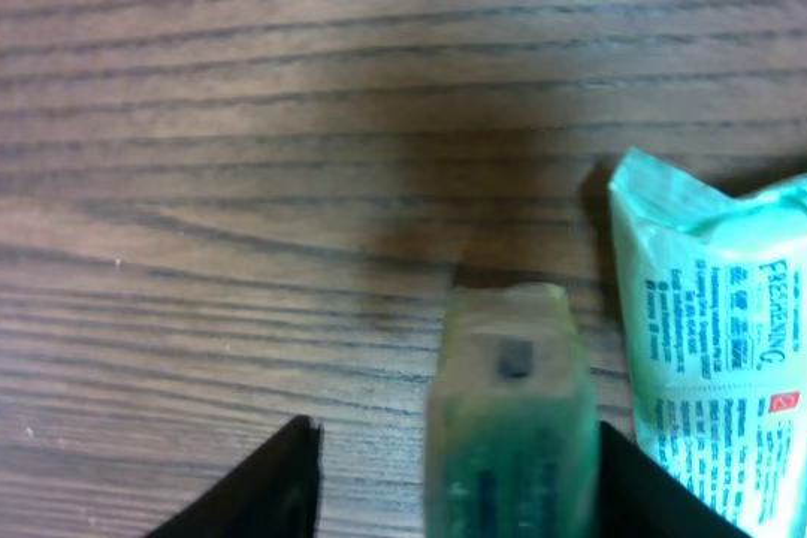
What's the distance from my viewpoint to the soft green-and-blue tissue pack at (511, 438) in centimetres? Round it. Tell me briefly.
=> Depth: 7 cm.
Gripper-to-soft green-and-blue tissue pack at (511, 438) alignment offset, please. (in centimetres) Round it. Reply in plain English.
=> 1 cm to the right and 2 cm up in the tool frame.
